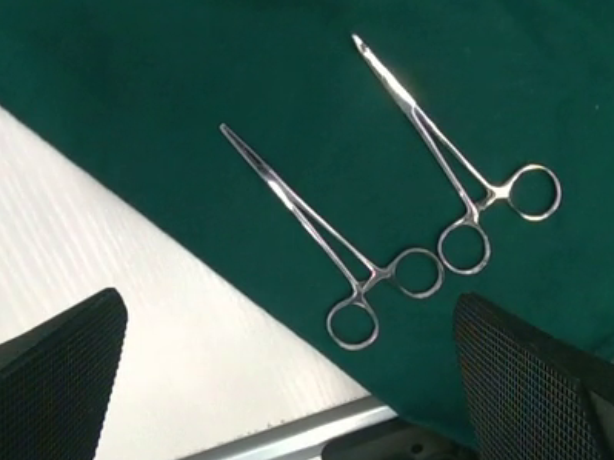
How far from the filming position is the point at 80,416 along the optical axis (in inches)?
4.63

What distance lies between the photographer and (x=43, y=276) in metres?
0.268

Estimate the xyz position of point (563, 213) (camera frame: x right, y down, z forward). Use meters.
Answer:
(0.122, -0.008, 0.286)

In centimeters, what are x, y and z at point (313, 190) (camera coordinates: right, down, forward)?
(0.3, -1.8, 26.8)

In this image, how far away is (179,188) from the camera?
0.261m

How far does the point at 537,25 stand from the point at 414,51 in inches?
2.12

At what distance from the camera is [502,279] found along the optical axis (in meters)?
0.294

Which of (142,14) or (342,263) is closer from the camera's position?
(142,14)

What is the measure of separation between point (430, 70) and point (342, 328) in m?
0.127

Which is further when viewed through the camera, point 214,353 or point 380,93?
point 214,353

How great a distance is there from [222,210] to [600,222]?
0.180m

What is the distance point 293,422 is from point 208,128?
158 millimetres

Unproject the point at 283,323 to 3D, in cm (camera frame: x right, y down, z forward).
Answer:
(-1.1, 4.5, 28.9)

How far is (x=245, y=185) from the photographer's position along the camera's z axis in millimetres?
264

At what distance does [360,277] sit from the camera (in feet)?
0.937

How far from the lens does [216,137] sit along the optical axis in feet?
0.838

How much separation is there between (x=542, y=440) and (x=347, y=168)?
0.181 meters

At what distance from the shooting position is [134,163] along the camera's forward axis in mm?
255

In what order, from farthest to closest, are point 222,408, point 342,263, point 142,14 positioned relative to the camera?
point 222,408 > point 342,263 > point 142,14

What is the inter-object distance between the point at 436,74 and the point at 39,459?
0.706 feet

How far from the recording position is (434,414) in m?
0.316

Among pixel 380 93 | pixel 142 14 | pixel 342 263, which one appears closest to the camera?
pixel 142 14

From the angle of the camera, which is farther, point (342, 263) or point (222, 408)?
point (222, 408)
